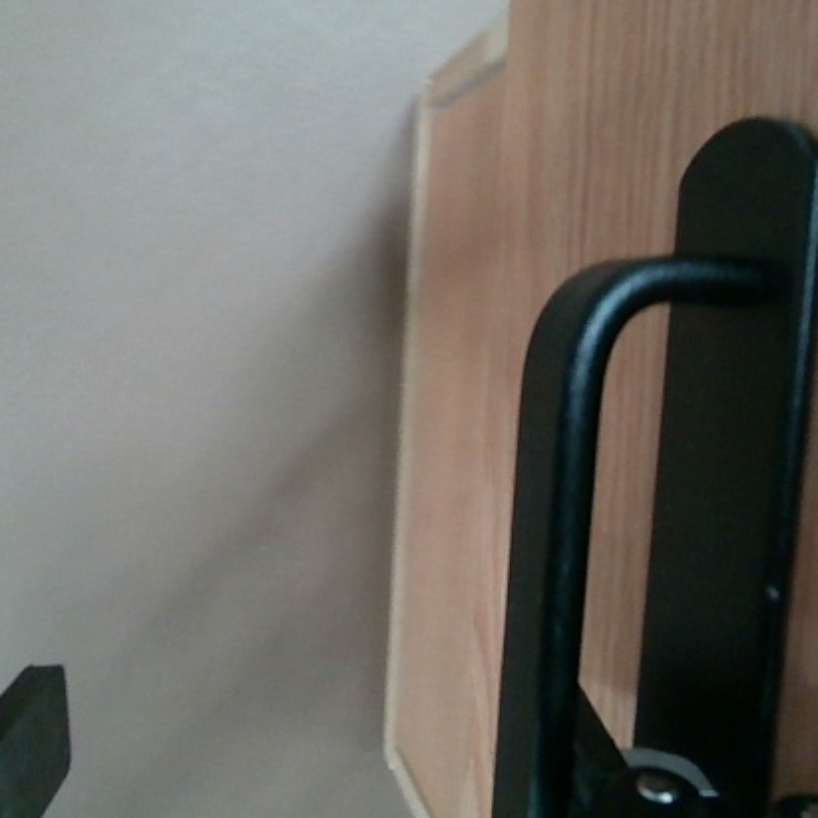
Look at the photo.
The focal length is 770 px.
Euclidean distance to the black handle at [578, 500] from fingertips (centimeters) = 8
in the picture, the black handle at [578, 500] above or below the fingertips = above
